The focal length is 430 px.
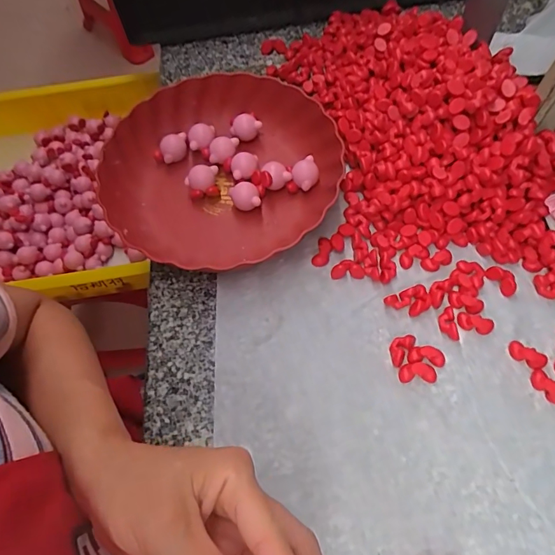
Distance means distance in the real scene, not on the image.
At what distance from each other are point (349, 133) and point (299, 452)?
0.33m

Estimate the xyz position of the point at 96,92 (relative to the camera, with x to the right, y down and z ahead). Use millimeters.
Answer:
(-343, -350, 818)

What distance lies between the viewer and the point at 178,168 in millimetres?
492

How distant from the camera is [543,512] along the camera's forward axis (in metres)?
0.33

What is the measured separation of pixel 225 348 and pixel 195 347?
28 mm

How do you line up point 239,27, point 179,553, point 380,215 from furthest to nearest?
point 239,27
point 380,215
point 179,553

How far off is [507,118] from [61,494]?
0.46m

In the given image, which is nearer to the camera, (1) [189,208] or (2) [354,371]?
(2) [354,371]

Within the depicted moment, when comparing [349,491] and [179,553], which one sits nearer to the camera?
[179,553]

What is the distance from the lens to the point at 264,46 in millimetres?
559

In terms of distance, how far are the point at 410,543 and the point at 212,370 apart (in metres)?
0.21

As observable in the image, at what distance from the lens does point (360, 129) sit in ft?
1.50

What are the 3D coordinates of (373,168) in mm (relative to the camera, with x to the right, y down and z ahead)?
(97, -110, 438)

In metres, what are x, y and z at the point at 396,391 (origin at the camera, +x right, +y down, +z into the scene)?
(0.103, 0.099, 0.374)

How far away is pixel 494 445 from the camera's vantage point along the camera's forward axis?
0.35 meters

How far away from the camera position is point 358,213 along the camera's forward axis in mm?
441

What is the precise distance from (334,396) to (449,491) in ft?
0.37

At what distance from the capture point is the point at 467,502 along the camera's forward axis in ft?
1.10

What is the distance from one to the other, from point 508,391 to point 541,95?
0.913 ft

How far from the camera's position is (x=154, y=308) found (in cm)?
42.1

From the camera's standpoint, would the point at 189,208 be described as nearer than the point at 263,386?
No

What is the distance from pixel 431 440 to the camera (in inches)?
14.04

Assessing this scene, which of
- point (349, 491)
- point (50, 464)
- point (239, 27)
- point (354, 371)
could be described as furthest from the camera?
point (239, 27)
